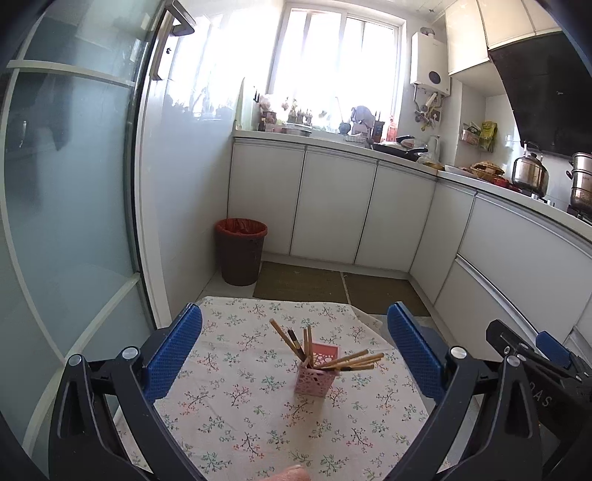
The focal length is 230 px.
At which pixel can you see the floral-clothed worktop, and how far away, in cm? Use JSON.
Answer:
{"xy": [237, 403], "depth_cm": 34.9}

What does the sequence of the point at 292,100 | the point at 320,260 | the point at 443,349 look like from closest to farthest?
the point at 443,349
the point at 320,260
the point at 292,100

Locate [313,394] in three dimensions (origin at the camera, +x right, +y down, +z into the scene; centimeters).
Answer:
(3.5, 31.6, 39.4)

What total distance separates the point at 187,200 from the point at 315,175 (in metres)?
0.681

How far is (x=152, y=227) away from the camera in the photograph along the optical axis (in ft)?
1.320

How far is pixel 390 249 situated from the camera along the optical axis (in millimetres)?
1331

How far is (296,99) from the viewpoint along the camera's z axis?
156.9cm

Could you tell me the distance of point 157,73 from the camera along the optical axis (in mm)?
259

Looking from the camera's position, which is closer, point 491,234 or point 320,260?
point 491,234

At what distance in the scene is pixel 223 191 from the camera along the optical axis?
1158 mm

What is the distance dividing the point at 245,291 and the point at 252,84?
4.004ft

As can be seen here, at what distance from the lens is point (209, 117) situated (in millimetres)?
767

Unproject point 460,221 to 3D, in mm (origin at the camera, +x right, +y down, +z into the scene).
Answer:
(808, -102, 904)

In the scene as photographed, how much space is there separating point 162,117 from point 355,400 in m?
0.843

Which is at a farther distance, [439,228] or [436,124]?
[436,124]

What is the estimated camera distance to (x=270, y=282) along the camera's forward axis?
1.223 m

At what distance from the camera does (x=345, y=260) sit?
1.379m

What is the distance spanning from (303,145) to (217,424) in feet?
3.908

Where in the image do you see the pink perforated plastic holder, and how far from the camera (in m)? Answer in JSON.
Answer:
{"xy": [316, 377], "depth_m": 0.367}
